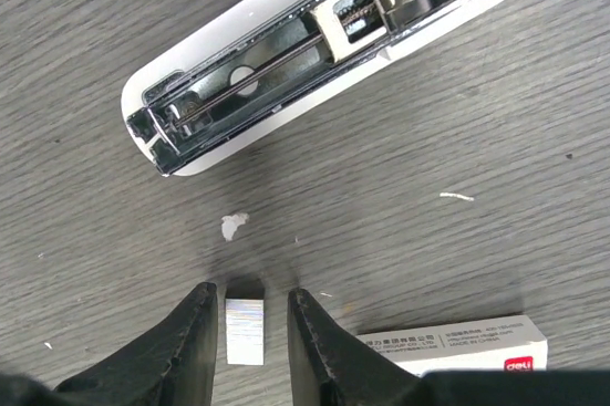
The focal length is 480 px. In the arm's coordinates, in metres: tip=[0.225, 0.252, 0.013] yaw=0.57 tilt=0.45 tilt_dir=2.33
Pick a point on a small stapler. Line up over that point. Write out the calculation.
Small stapler: pixel (330, 22)
Where the gripper would land: (251, 297)
Error right in the picture ≈ 0.020 m
Error up in the picture ≈ 0.079 m
Picture right, in the arm's axes = (cos(yaw), sin(yaw)) = (cos(0.57), sin(0.57)) = (0.842, 0.540)
Picture up, in the arm's axes = (-sin(yaw), cos(yaw)) = (-0.540, 0.842)
Move = error right × picture right + error up × picture up = 0.020 × (0.842, 0.540) + 0.079 × (-0.540, 0.842) = (-0.026, 0.077) m
Target = tip + move = (0.225, 0.252) + (-0.026, 0.077) = (0.199, 0.329) m
Length of the move = √((-0.026)² + 0.077²) = 0.081 m
Lined up to begin with (within 0.02 m)? 0.081 ≥ 0.02, so no
